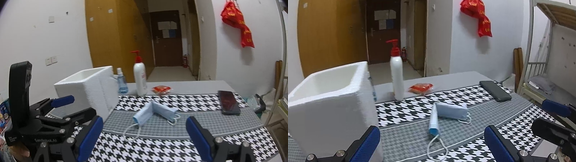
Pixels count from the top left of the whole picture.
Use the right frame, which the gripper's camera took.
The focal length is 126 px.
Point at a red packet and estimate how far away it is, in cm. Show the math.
Pixel: (421, 88)
Endpoints: (408, 88), (431, 88)
Apparent size = 431 - 408 = 23 px
Physical size ≈ 8.8 cm
Distance = focal length · physical size / apparent size = 126 · 8.8 / 23 = 48.2 cm
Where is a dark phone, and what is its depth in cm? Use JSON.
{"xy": [495, 90], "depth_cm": 47.2}
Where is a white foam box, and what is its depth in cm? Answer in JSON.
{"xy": [328, 106], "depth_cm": 12.2}
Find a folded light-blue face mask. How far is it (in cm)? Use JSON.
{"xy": [443, 113], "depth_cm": 33.1}
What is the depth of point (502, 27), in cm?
153.1
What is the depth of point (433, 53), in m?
1.912
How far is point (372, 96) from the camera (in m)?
0.283
